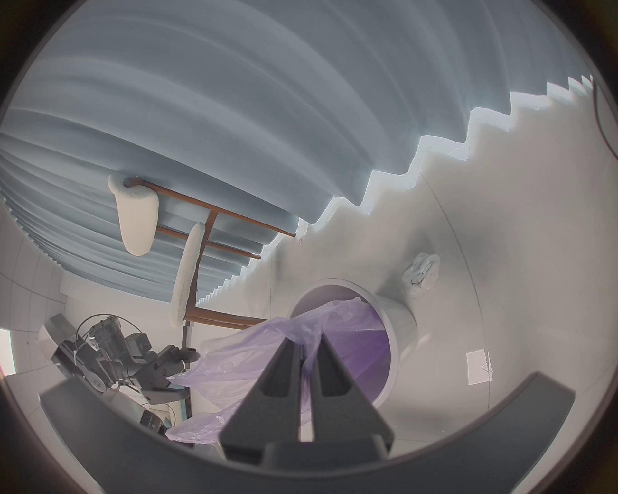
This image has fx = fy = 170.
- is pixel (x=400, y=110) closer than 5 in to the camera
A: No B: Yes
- A
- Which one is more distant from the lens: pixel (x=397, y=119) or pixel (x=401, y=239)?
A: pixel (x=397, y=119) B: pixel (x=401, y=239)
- B
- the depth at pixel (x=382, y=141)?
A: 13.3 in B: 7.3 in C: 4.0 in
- A
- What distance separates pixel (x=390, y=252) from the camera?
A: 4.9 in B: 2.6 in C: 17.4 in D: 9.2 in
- C
